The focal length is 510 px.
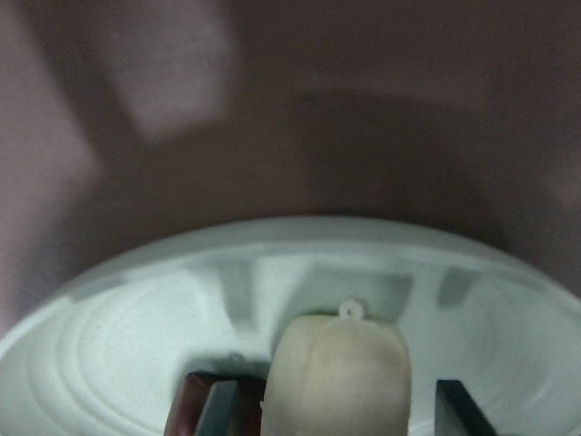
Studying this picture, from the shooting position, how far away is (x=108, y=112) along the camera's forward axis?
0.107m

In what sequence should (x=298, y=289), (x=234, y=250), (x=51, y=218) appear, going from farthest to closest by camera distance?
(x=298, y=289) → (x=51, y=218) → (x=234, y=250)

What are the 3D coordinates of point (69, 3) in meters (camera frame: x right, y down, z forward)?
(-0.039, -0.038, 0.091)

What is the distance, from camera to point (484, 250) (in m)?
0.123

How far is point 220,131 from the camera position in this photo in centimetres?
11.2

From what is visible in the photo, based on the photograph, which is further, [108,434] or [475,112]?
[108,434]

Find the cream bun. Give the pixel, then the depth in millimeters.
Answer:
(337, 388), 136 millimeters

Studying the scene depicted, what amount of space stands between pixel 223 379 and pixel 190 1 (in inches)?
5.12

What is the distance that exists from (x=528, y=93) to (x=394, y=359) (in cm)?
7.7

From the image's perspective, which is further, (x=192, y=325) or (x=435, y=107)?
(x=192, y=325)

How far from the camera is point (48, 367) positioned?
16.4cm

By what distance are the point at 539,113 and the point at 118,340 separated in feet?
0.452

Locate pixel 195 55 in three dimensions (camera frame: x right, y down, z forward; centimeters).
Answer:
(-1.8, -3.1, 9.8)

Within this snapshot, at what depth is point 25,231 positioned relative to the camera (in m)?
0.132

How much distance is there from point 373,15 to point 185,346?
12.1 centimetres

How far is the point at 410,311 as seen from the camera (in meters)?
0.160

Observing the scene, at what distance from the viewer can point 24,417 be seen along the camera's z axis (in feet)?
0.552

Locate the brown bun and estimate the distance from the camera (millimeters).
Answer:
(185, 428), 165 millimeters

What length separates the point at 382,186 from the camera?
0.125 m
